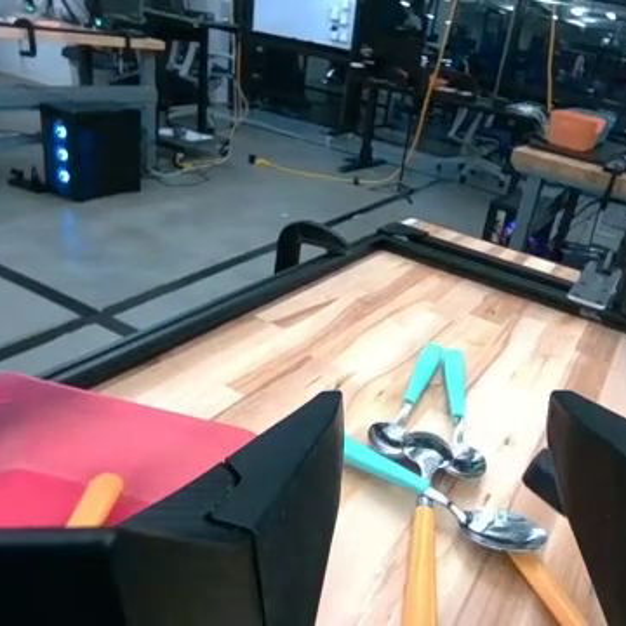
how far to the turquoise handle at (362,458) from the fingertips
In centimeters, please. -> Approximately 31.4 cm.
